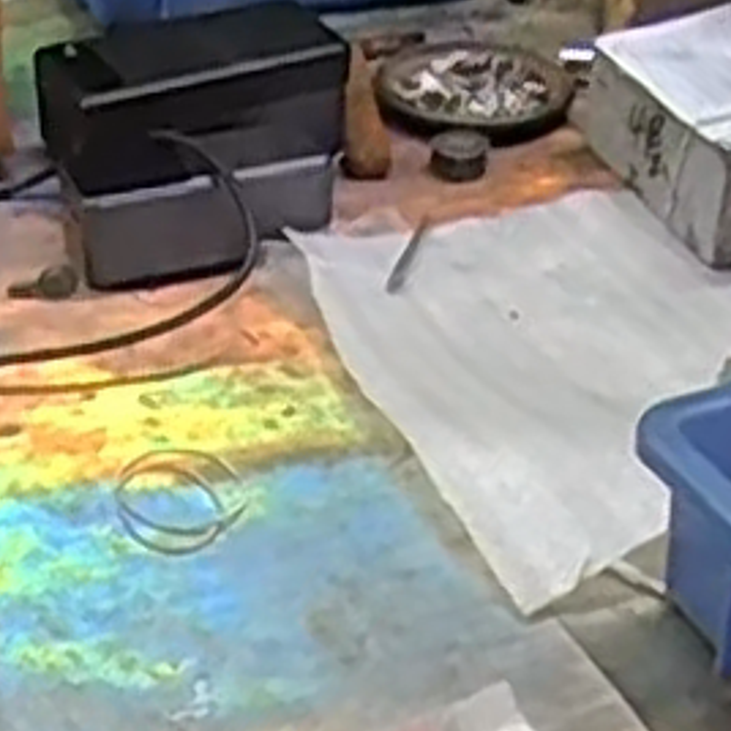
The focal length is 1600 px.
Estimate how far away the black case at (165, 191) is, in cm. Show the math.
Opposite edges: (39, 124), (344, 124)
Actual span ≈ 15.6 cm
Span in pixels = 344 − 39 = 305 px
Depth = focal length × actual span ÷ span in pixels = 1600 × 15.6 ÷ 305 = 81.8 cm
